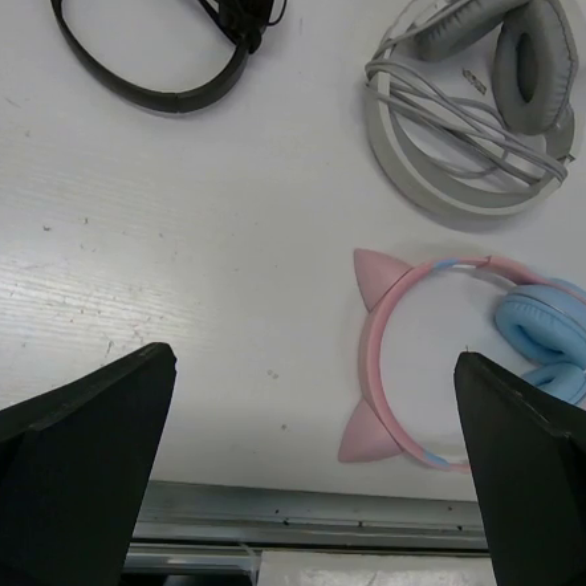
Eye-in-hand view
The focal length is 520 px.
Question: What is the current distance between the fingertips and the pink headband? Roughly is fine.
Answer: 11 inches

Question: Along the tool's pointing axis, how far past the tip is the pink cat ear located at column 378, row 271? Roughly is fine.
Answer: 8 inches

